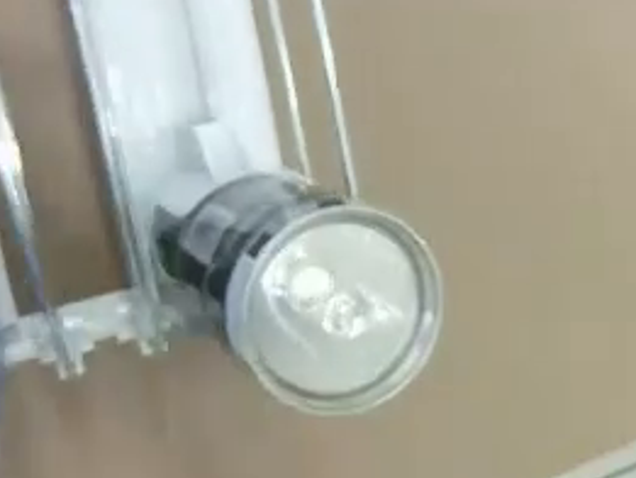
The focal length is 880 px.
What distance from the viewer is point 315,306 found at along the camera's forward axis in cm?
21.9

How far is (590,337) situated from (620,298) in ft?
0.083

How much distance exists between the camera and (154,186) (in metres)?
0.338

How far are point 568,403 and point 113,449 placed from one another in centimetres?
22.5

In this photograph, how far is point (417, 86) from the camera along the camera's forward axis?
1.248 feet

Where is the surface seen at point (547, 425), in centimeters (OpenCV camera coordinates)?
(11.6, 9.3, 42.8)

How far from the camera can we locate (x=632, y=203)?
0.428m

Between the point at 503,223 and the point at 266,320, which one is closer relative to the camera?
the point at 266,320

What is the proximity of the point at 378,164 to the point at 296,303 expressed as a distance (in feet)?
0.563

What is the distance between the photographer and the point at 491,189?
0.399m

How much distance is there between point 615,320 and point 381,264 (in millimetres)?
253

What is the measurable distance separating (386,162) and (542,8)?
0.107 m

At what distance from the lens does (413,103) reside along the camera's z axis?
381 mm

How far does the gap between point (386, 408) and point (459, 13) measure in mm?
180

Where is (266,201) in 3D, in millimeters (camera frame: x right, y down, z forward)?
(-14, -11, 247)

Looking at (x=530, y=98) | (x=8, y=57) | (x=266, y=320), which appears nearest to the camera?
(x=266, y=320)

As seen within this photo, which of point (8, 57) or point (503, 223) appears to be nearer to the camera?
point (8, 57)

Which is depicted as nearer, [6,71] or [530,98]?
[6,71]

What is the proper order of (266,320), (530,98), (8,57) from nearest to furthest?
1. (266,320)
2. (8,57)
3. (530,98)

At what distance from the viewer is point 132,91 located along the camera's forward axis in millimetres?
333

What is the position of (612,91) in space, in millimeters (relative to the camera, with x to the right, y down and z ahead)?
(145, -72, 415)

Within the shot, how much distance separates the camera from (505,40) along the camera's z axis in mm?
392

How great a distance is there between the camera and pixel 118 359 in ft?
1.154
